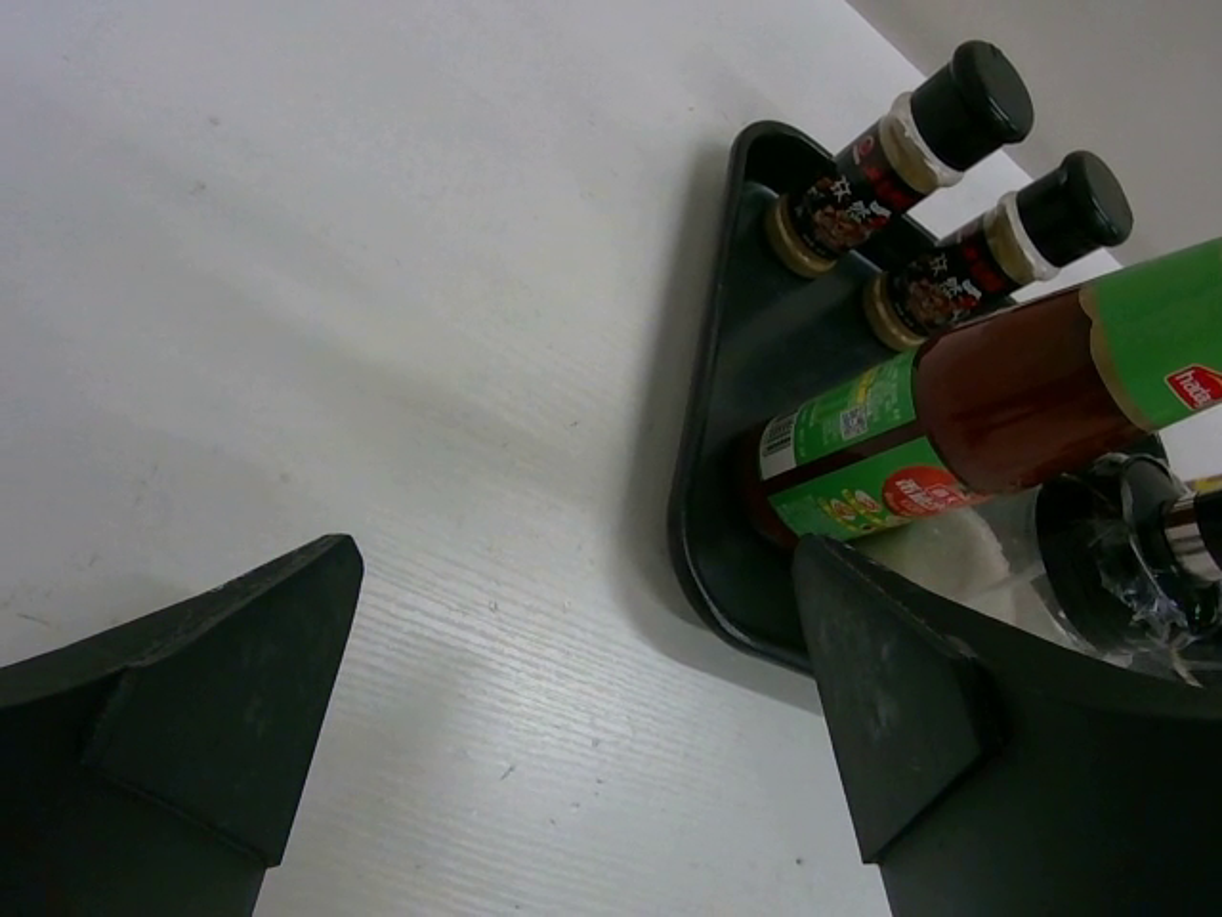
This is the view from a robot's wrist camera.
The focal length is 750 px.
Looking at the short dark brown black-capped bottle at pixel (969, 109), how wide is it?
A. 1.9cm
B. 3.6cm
B. 3.6cm
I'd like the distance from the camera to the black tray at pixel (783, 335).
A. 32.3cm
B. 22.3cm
A. 32.3cm
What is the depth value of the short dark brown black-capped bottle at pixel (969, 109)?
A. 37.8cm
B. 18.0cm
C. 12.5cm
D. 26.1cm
D. 26.1cm
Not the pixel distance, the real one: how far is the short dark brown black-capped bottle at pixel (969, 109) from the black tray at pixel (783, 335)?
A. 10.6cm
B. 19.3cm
A. 10.6cm
